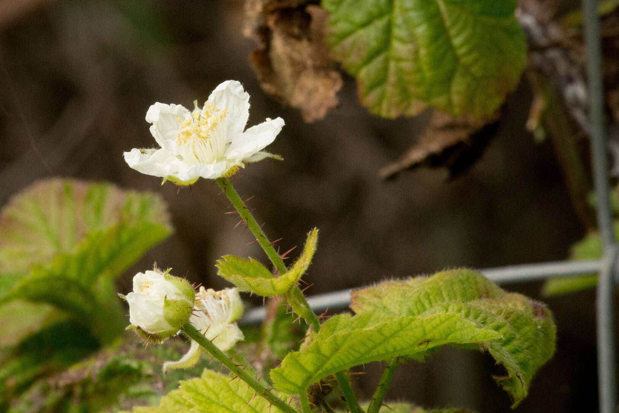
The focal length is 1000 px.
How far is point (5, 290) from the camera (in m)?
0.246
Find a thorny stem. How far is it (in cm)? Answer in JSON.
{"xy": [292, 295], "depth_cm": 14.6}
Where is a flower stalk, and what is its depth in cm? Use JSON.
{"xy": [246, 376], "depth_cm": 14.6}
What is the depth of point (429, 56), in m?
0.213
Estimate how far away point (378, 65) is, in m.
0.216
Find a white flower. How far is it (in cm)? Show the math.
Location: (204, 137)
Endpoints: (126, 159), (280, 119)
Apparent span = sqrt((280 - 126)^2 + (159 - 119)^2) = 159 px
Actual span: about 2.5 cm
Distance = focal length * actual span / apparent span = 1000 * 2.5 / 159 = 15.7 cm
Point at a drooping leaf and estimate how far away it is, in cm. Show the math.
Location: (372, 344)
Endpoints: (272, 371), (496, 332)
Apparent span = sqrt((496 - 272)^2 + (371 - 332)^2) = 227 px
Actual span: about 3.2 cm
Distance = focal length * actual span / apparent span = 1000 * 3.2 / 227 = 14.1 cm
